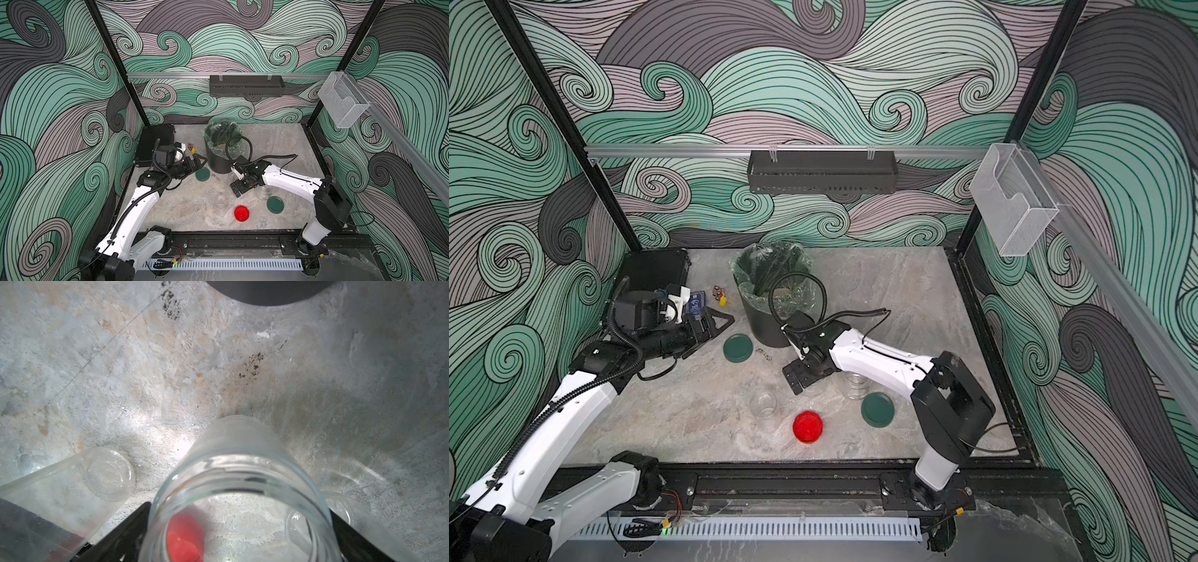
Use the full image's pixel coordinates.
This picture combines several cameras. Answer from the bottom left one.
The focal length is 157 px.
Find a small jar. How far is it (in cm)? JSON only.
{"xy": [107, 473], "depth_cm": 17.1}
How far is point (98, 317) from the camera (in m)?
0.143
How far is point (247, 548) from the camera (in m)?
0.183
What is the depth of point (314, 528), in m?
0.077
